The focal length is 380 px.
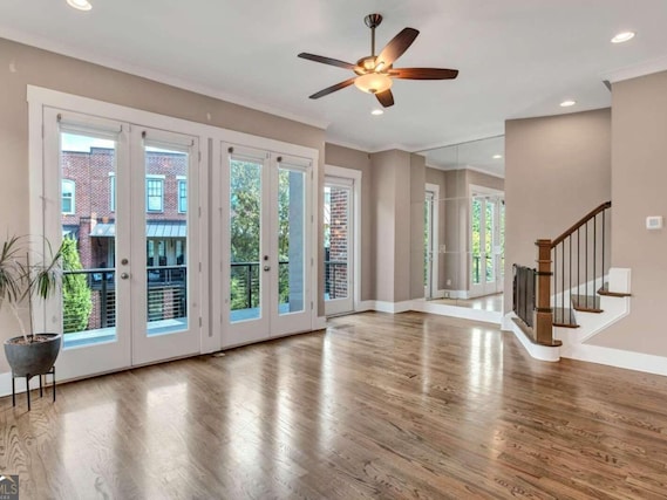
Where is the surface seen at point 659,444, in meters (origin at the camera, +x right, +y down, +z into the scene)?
(2.13, 1.28, 2.56)

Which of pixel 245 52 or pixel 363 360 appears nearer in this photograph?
pixel 245 52

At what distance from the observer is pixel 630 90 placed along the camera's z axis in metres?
4.09

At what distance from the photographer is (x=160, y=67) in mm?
3844

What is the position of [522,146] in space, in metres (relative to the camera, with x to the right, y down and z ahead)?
(2.74, -1.51, 5.62)

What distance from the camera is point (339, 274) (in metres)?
7.06

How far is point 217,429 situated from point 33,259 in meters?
2.28

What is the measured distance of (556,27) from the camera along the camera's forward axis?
3.22m

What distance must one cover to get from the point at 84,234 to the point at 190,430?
7.17 feet

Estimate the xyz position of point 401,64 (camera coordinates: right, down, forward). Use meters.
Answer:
(0.68, -1.89, 3.87)

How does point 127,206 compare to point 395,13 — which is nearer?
point 395,13

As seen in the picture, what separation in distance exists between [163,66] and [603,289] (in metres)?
5.30

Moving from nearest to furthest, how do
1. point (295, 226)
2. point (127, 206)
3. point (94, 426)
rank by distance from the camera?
1. point (94, 426)
2. point (127, 206)
3. point (295, 226)

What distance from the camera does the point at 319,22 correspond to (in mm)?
3096

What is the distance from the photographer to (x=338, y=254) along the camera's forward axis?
7.02 m

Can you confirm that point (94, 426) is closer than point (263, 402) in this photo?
Yes

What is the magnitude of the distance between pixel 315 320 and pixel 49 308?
3.37 metres

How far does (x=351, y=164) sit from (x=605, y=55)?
403cm

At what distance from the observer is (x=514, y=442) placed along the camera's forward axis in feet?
8.32

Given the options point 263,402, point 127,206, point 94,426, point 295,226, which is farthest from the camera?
point 295,226

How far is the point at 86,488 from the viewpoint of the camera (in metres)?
1.96

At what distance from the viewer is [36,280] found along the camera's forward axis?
3.21 meters

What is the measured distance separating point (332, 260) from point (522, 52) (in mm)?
4316
